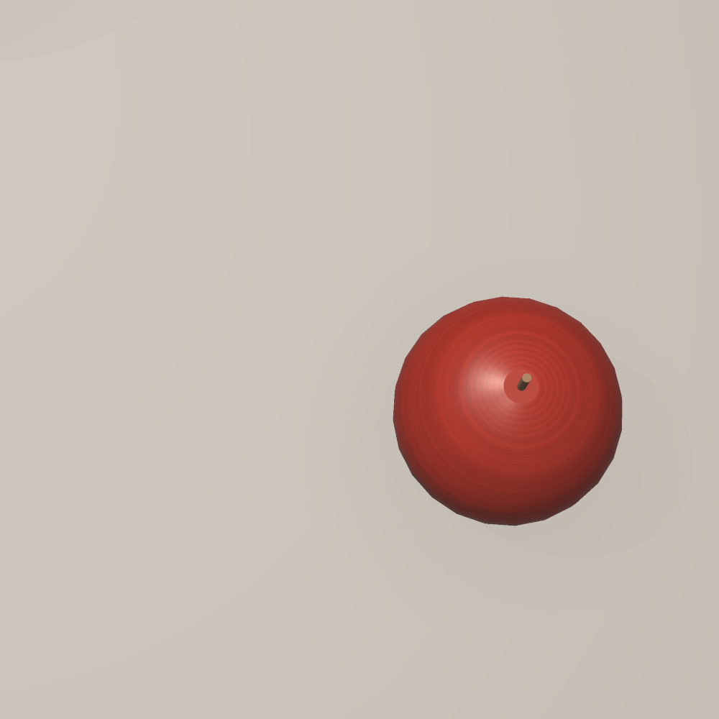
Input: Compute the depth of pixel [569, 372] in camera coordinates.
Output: 33.1 cm.
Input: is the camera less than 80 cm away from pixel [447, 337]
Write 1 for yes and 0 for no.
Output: 1
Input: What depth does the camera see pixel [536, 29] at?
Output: 42.7 cm.
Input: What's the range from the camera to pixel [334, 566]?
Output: 37.8 cm.
